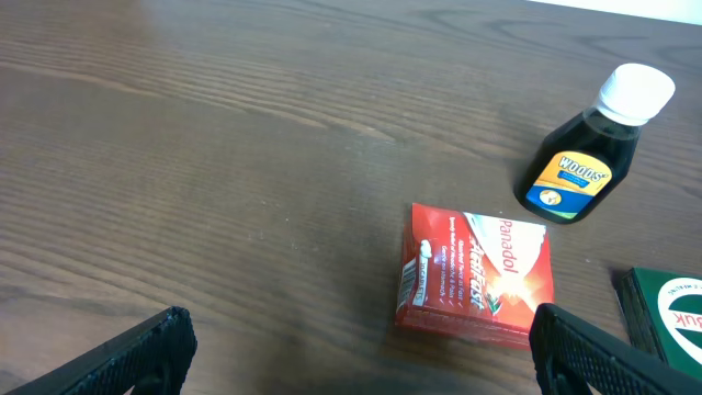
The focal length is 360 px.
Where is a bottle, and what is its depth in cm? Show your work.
Pixel: (578, 168)
Opposite edges: (573, 118), (627, 172)
Size in pixels = sqrt((627 - 573)**2 + (172 - 118)**2) = 76 px
True size ~ 4.6 cm
Distance from the camera = focal length * true size / size in pixels = 360 * 4.6 / 76 = 21.8 cm
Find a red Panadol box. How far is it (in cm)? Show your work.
Pixel: (476, 280)
Opposite edges: (402, 265), (553, 290)
Size in pixels = sqrt((553 - 402)**2 + (290 - 265)**2) = 153 px
True size ~ 8.3 cm
Distance from the camera = focal length * true size / size in pixels = 360 * 8.3 / 153 = 19.5 cm
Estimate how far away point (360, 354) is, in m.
0.200
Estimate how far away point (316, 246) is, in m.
0.242
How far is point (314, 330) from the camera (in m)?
0.207
